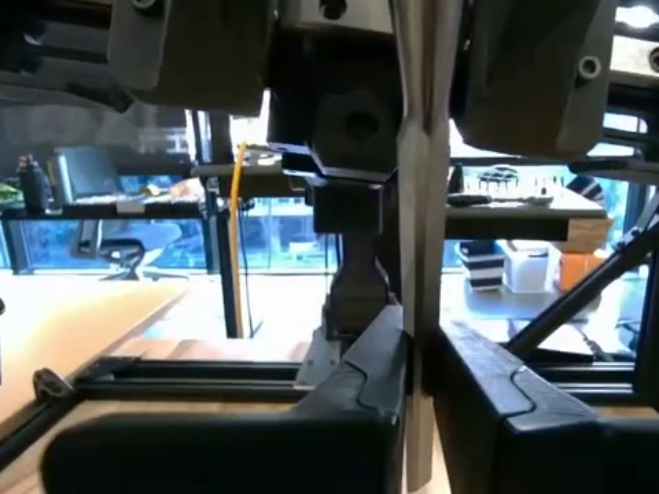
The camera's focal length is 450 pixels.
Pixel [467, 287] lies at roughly 321 cm from the camera.
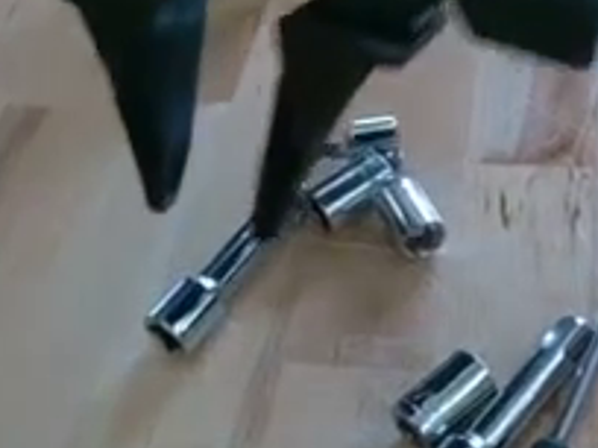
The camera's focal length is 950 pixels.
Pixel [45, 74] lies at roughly 40 cm from the camera.
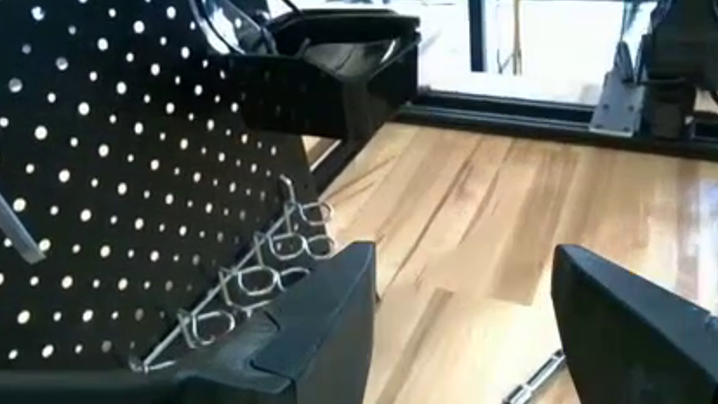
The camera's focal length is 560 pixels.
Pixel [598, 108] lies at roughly 71 cm from the camera.
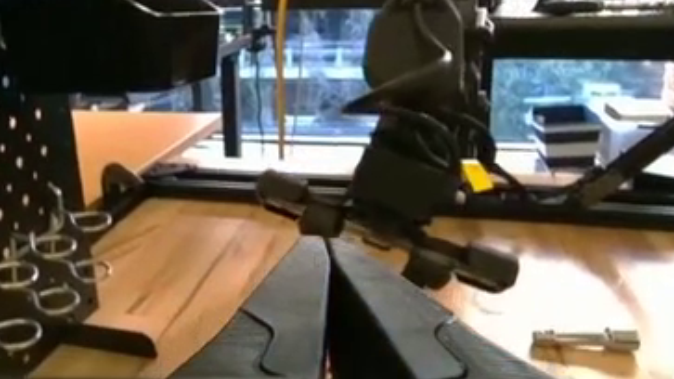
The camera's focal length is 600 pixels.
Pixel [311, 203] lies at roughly 42 cm from the camera.
